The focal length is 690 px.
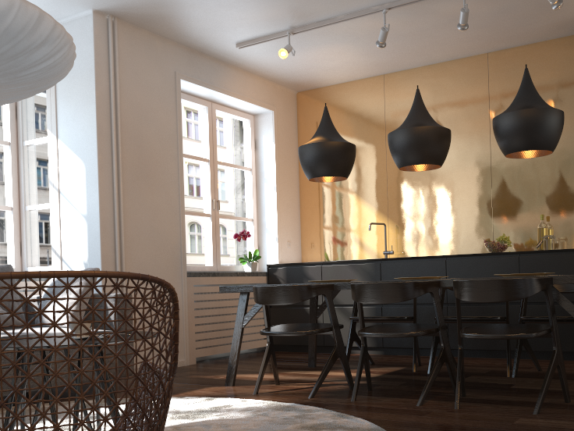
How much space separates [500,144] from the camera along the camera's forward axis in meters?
4.19

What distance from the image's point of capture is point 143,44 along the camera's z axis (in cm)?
586

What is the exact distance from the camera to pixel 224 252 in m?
52.5

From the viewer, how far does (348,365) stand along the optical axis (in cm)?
424

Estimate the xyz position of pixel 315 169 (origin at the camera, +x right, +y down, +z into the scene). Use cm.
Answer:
(20, -31, 482)

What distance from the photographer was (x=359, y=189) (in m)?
7.27

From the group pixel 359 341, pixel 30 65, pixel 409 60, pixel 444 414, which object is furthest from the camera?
pixel 409 60

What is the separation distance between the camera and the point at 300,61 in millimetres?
6739

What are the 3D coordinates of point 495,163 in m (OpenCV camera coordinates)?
(1.95, -0.48, 6.50)

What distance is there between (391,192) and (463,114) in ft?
3.38

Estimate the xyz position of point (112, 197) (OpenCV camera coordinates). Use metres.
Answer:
(-1.34, -0.13, 5.40)

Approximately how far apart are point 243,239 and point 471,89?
2.61m

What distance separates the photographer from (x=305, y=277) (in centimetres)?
674

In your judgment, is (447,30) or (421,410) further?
(447,30)

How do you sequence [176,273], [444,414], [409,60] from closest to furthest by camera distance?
[444,414]
[176,273]
[409,60]

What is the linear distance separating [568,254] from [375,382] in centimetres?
204

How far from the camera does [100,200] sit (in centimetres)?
530

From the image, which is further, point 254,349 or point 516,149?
point 254,349

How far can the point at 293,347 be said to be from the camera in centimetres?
681

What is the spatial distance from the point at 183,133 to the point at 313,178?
158 ft

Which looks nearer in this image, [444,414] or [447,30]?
[444,414]

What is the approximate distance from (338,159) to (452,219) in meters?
2.32

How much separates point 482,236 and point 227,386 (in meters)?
3.11
